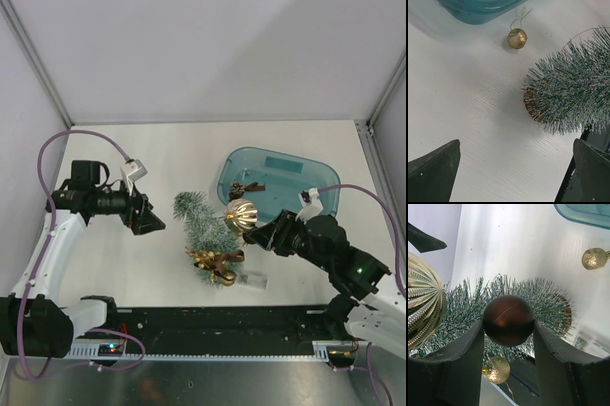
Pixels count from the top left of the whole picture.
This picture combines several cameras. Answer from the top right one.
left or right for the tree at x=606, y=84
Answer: Easy: right.
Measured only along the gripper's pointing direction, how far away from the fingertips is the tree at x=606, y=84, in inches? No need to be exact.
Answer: Something like 3in.
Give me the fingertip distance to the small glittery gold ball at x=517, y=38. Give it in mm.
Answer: About 273mm straight-line.
